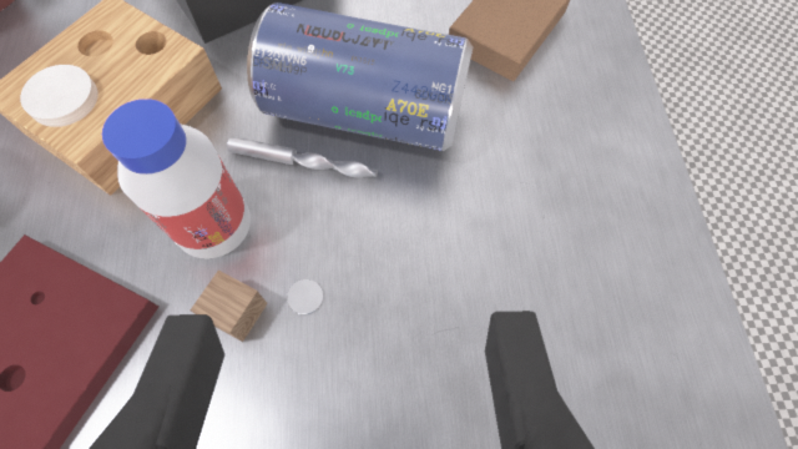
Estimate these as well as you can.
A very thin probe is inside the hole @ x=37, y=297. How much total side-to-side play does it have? 0.007 m
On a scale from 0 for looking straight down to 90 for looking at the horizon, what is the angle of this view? 24°
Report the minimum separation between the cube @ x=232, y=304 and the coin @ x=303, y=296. 0.011 m
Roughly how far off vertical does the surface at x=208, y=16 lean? 0°
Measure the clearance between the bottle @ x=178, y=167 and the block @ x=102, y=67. 0.040 m
